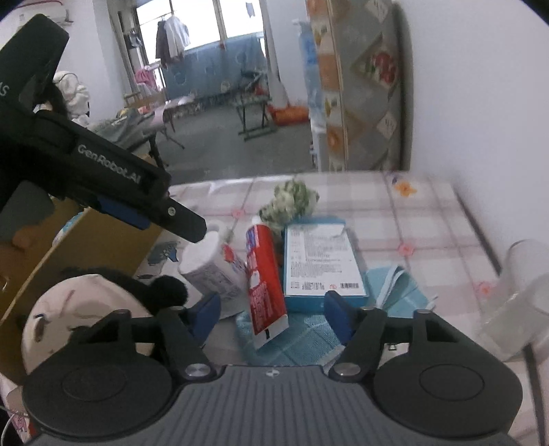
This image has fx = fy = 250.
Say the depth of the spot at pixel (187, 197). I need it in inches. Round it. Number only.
18
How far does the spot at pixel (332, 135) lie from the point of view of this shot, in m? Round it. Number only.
0.65
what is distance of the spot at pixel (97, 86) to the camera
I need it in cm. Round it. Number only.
218
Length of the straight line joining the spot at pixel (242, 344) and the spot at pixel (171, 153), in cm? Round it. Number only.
222
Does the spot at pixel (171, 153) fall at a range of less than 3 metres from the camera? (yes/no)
yes
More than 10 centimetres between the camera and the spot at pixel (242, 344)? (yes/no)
yes
